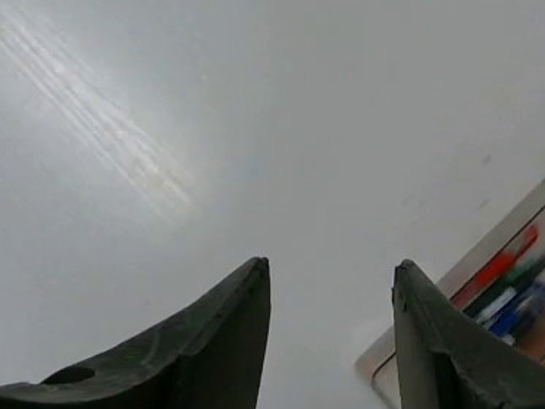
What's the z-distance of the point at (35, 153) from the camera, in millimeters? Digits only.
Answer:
430
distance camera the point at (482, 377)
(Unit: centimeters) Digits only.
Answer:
7.2
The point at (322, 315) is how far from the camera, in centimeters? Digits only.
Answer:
42.9
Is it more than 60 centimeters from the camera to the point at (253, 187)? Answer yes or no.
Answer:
No
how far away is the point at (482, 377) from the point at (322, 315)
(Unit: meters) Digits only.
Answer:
0.363
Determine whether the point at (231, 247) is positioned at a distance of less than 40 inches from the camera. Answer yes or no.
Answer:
Yes
